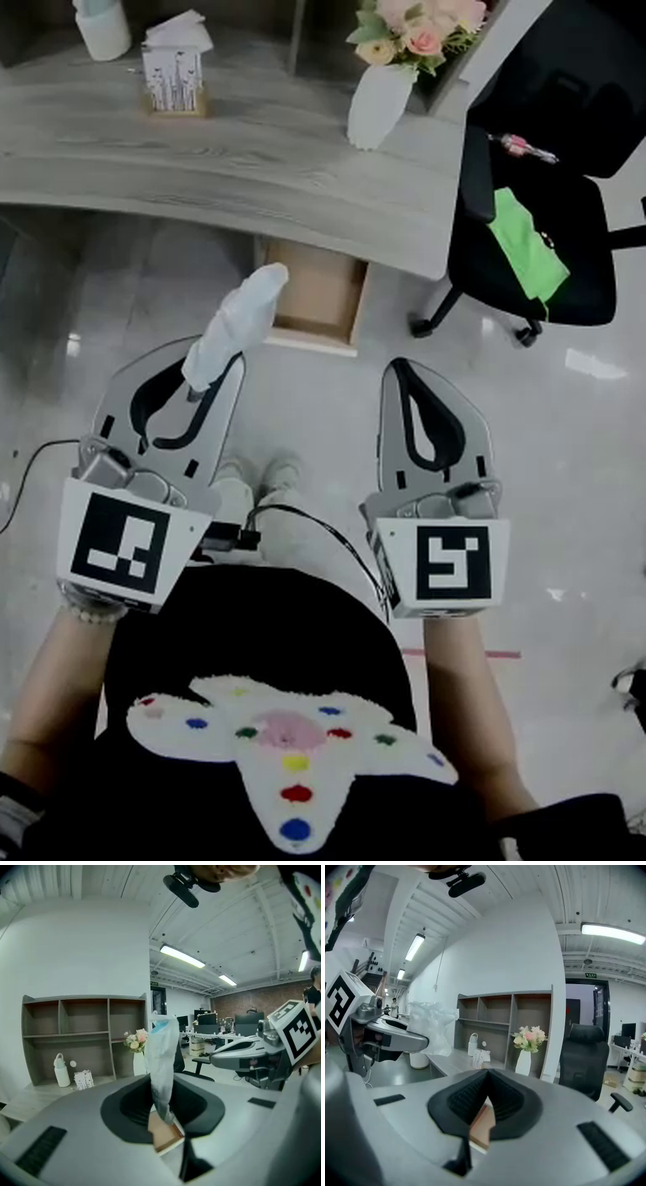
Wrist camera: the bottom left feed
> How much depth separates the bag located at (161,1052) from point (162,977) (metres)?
Around 3.32 m
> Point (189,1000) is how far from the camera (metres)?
Around 4.46 m
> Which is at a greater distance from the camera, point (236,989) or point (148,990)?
Point (236,989)
